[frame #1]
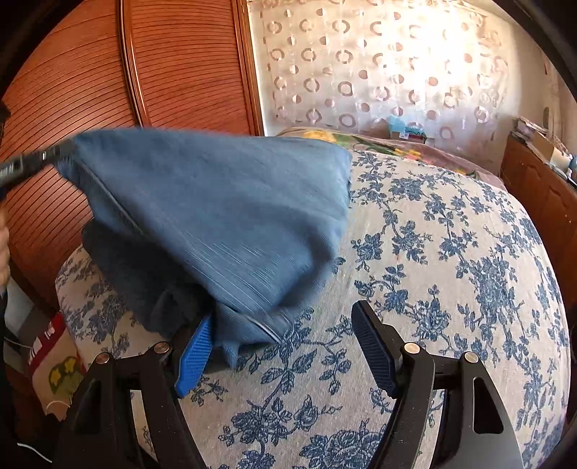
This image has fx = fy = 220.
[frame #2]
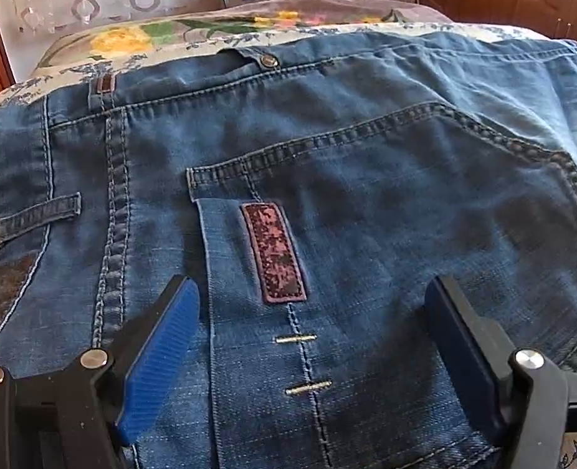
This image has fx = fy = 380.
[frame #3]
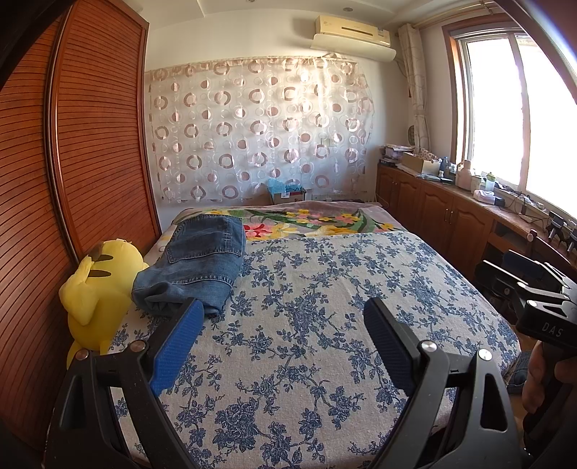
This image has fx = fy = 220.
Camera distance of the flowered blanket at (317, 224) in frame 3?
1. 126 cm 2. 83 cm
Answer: 1.
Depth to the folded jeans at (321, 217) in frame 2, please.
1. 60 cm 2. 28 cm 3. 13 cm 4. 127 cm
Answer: 3.
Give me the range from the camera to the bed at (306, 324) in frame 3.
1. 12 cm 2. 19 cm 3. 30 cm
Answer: 3.
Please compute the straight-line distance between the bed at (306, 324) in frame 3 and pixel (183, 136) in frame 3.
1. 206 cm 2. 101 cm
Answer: 1.
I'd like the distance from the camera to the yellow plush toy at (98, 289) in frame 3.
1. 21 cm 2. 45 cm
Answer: 2.
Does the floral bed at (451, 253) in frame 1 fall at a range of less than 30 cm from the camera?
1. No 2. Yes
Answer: 2.
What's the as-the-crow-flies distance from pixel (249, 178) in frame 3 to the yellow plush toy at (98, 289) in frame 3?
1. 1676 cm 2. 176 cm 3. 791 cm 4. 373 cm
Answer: 2.
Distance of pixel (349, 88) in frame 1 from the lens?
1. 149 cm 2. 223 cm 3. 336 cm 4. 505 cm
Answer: 1.
